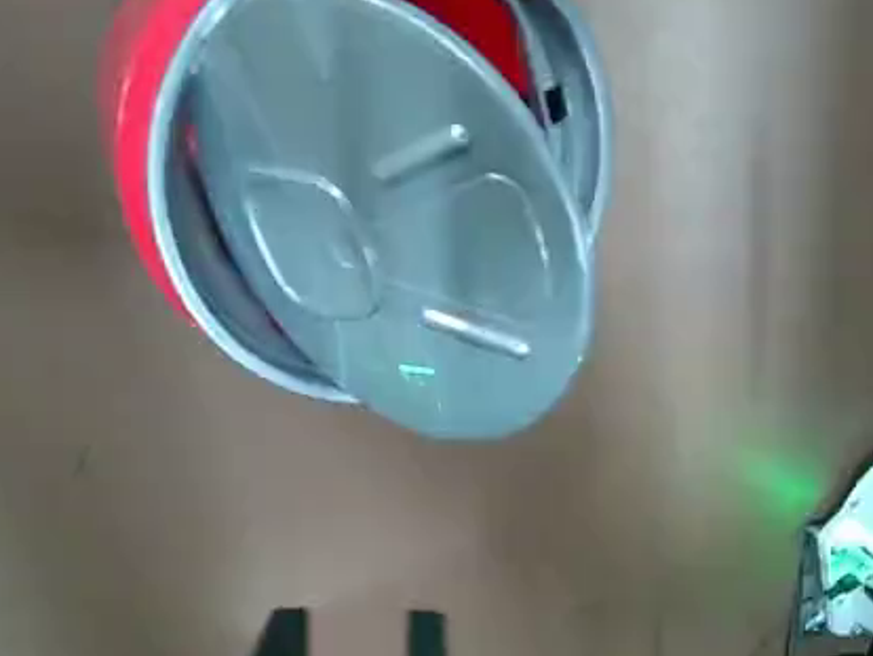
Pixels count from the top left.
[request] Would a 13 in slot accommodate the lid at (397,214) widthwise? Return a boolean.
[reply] True
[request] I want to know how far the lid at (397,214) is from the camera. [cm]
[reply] The lid at (397,214) sits about 25.5 cm away.
